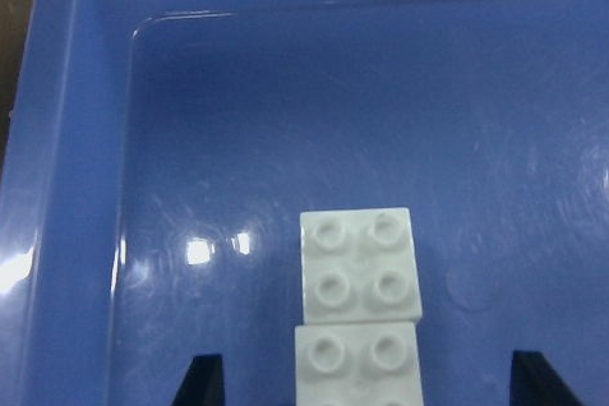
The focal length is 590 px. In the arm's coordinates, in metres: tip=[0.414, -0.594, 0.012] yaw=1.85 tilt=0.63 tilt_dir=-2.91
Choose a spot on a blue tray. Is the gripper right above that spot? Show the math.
Blue tray: at (476, 61)
Spot straight below the gripper: (365, 377)
Offset right in the image ≈ 0.048 m
Offset up in the image ≈ 0.113 m
Image right, in the arm's axes = (cos(yaw), sin(yaw)) = (cos(1.85), sin(1.85)) = (-0.276, 0.961)
Image up, in the arm's axes = (-sin(yaw), cos(yaw)) = (-0.961, -0.276)
Move = offset right * image right + offset up * image up = 0.048 * (-0.276, 0.961) + 0.113 * (-0.961, -0.276) = (-0.122, 0.015) m
Goal = tip + move = (0.414, -0.594) + (-0.122, 0.015) = (0.292, -0.579) m
Length of the move = sqrt((-0.122)^2 + 0.015^2) = 0.123 m
Lined up (within 0.02 m)? 0.123 >= 0.02, so no
